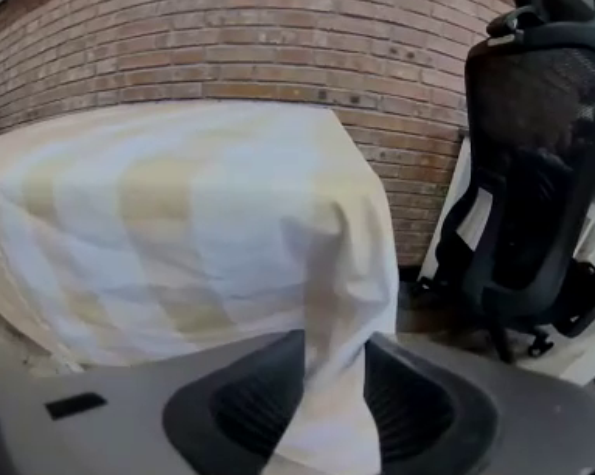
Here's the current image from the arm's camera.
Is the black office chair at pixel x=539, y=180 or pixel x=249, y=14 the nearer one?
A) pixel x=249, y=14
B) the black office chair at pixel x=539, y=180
B)
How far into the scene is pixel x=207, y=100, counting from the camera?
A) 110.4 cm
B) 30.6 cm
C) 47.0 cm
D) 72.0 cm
D)
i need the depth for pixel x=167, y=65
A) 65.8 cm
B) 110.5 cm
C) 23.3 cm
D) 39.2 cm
A)
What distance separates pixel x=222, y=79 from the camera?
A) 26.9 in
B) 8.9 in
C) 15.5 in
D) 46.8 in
A)
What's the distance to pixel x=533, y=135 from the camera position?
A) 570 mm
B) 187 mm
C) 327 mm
C)
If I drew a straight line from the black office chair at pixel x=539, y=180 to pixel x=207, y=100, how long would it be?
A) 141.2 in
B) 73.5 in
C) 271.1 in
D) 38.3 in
D)
